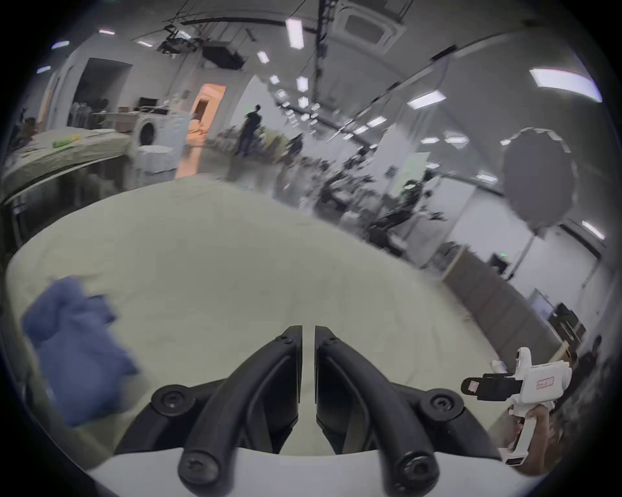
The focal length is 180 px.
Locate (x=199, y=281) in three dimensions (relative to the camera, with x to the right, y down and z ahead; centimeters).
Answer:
(-22.9, 6.5, 33.1)

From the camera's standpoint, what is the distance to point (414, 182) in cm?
240.0

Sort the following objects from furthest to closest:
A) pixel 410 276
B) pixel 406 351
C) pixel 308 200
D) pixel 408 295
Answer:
pixel 308 200 > pixel 410 276 > pixel 408 295 > pixel 406 351

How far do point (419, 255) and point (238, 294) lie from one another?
3369mm

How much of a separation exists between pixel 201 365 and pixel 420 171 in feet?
13.783

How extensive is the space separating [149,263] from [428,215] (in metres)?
3.009

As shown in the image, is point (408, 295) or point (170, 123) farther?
point (170, 123)

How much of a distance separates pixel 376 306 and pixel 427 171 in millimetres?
2779

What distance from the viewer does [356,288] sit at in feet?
1.984

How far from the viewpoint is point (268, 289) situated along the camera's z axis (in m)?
0.411

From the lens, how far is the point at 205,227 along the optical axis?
1.635ft

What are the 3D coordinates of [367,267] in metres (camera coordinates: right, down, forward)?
(0.258, 0.081, 0.818)

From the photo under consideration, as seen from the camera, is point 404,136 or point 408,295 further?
point 404,136

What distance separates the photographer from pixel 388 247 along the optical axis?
2.619 meters

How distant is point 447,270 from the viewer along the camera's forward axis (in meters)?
1.281

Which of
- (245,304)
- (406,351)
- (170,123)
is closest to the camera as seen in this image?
(245,304)

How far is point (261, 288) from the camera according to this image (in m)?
0.404

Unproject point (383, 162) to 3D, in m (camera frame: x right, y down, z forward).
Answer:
(2.460, -2.978, 5.534)

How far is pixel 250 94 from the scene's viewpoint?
16.474 feet

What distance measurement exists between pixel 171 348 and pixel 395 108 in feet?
27.833

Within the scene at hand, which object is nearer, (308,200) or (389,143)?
(308,200)

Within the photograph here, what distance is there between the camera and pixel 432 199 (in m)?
3.044

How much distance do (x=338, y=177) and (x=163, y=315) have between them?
427.5cm
